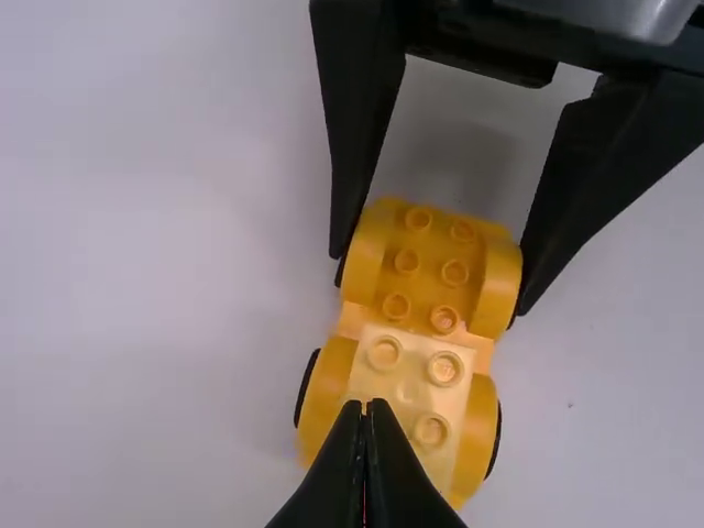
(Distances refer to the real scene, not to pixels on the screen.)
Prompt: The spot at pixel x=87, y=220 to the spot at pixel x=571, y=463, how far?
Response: 8.1 inches

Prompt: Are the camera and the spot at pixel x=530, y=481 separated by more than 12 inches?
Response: No

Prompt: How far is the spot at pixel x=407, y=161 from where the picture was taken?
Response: 7.2 inches

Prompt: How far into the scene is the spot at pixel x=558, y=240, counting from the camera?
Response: 4.8 inches

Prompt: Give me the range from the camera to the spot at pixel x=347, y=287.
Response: 5.5 inches

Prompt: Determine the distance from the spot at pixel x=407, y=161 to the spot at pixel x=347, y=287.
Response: 2.8 inches

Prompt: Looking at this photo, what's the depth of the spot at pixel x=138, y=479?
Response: 5.7 inches

